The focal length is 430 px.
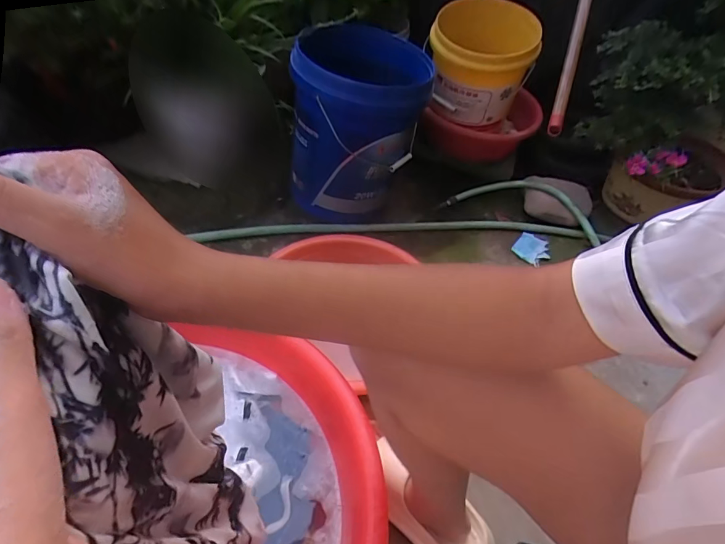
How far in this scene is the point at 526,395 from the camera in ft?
0.995

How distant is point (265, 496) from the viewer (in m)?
0.553

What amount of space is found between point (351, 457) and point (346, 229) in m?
0.644

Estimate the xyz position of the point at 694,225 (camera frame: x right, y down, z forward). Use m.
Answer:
(0.166, -0.023, 0.214)

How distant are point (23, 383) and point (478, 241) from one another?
1.026 metres

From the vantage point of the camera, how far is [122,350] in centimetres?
22.0

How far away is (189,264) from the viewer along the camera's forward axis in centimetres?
20.8

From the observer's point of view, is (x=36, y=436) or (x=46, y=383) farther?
(x=46, y=383)

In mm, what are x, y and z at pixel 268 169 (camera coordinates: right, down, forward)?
(-237, -259, 1083)

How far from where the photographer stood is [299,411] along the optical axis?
2.071 ft

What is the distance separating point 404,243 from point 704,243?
84.1 cm

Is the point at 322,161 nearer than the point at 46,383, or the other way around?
the point at 46,383

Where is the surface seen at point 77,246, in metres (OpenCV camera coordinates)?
(-0.121, -0.011, 0.182)

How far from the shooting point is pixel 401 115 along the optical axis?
924mm

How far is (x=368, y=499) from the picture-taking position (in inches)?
19.28

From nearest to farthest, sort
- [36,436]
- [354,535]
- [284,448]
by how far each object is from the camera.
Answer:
[36,436], [354,535], [284,448]

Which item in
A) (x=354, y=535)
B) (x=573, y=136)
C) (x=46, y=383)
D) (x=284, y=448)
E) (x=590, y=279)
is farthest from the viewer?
(x=573, y=136)

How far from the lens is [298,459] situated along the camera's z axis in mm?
591

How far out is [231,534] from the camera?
1.258ft

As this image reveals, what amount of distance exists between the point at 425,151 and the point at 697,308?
960mm

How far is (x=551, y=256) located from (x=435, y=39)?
1.942 feet

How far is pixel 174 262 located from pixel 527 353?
21.4 cm

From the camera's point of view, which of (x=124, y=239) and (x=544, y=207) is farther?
(x=544, y=207)
